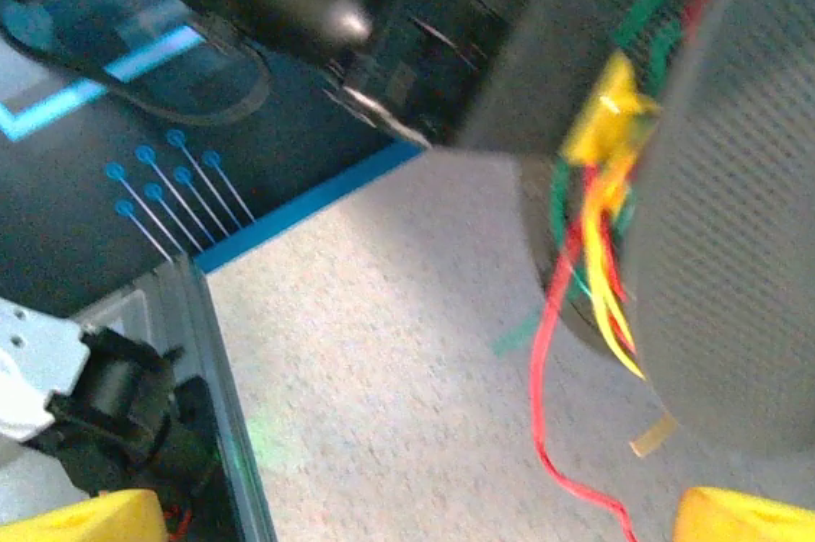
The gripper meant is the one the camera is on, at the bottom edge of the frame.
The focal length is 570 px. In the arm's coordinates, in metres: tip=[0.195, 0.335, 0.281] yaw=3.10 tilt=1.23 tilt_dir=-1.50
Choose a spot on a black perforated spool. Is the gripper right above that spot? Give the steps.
Black perforated spool: at (747, 309)
Going straight down, the gripper lands: below the picture
Gap right in the picture ≈ 0.085 m
Gap up in the picture ≈ 0.076 m
Picture right, in the arm's axes = (cos(yaw), sin(yaw)) = (cos(3.10), sin(3.10)) = (-0.999, 0.042)
Picture up, in the arm's axes = (-sin(yaw), cos(yaw)) = (-0.042, -0.999)
Move = gap right × picture right + gap up × picture up = 0.085 × (-0.999, 0.042) + 0.076 × (-0.042, -0.999) = (-0.088, -0.072) m
New position = tip + move = (0.195, 0.335) + (-0.088, -0.072) = (0.107, 0.263) m
Distance to move = √((-0.088)² + (-0.072)²) = 0.114 m
Lined up (within 0.02 m)? 0.114 ≥ 0.02, so no
